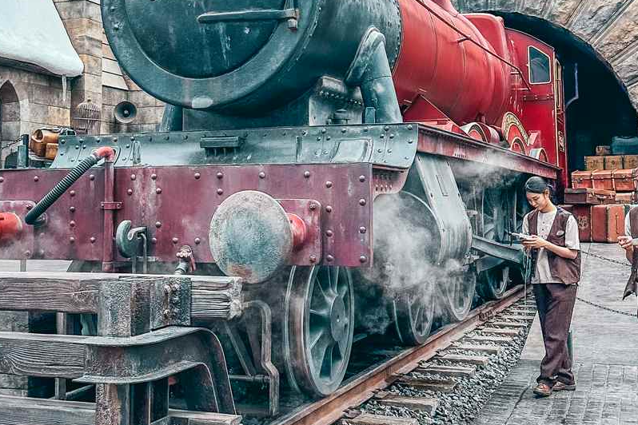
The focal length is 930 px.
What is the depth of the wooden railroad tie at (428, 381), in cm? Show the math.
Endpoints: (401, 377), (457, 385)
Actual size ≈ 30.9 cm
Size in the image = sqrt((457 - 401)^2 + (385 - 377)^2) = 57 px
Distance from the camera = focal length * actual size / size in the image = 930 * 30.9 / 57 = 504.2 cm
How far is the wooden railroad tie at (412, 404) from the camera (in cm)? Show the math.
Endpoints: (381, 396), (437, 407)
Actual size ≈ 28.3 cm
Size in the image = sqrt((437 - 381)^2 + (407 - 396)^2) = 57 px
Distance from the camera = focal length * actual size / size in the image = 930 * 28.3 / 57 = 461.7 cm
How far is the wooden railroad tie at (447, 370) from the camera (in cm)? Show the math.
Endpoints: (418, 369), (475, 371)
Actual size ≈ 33.2 cm
Size in the image = sqrt((475 - 418)^2 + (371 - 369)^2) = 57 px
Distance from the camera = focal length * actual size / size in the image = 930 * 33.2 / 57 = 541.7 cm
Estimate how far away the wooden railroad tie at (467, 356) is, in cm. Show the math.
Endpoints: (440, 352), (488, 362)
Actual size ≈ 30.9 cm
Size in the image = sqrt((488 - 440)^2 + (362 - 352)^2) = 49 px
Distance from the camera = focal length * actual size / size in the image = 930 * 30.9 / 49 = 586.5 cm
